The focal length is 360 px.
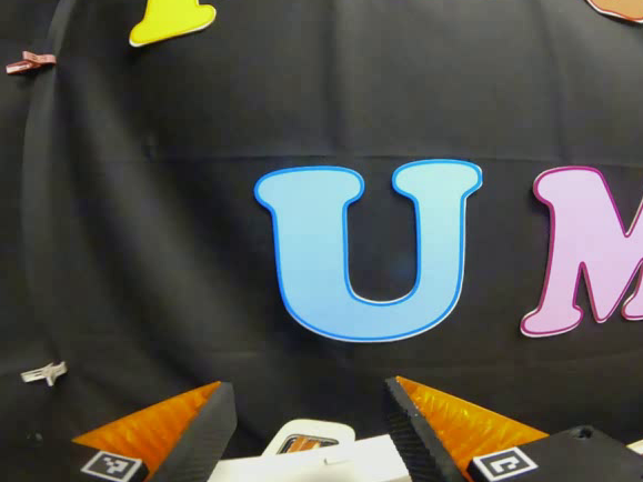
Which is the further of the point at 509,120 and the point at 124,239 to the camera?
the point at 124,239

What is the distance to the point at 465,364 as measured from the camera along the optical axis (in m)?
0.514

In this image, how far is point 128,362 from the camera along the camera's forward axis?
0.593 metres

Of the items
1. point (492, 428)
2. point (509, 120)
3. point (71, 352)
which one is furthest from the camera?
point (71, 352)

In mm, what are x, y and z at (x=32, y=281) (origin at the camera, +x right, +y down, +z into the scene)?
(-581, 109, 541)

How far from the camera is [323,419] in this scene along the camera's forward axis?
57.2cm

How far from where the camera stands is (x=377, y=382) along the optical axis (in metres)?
0.547

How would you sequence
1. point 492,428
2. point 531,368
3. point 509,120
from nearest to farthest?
1. point 492,428
2. point 509,120
3. point 531,368

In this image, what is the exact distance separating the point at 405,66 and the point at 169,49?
0.404 metres

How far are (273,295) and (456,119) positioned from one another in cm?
41.1

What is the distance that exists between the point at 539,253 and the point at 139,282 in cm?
65.9

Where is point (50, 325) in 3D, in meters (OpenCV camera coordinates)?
(-0.556, 0.216, 0.560)

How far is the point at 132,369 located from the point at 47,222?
0.373 meters

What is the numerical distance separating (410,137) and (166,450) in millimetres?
484

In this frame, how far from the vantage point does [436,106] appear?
0.453m

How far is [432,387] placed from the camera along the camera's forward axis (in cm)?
52.9

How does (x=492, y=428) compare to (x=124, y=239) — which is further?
(x=124, y=239)

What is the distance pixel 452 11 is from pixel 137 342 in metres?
0.861

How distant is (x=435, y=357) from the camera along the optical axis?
52.1 centimetres

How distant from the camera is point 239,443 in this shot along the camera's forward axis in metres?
0.607

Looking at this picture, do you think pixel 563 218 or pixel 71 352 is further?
pixel 71 352

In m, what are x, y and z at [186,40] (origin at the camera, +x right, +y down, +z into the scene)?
(-0.231, -0.388, 0.485)

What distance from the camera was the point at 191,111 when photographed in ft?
1.666
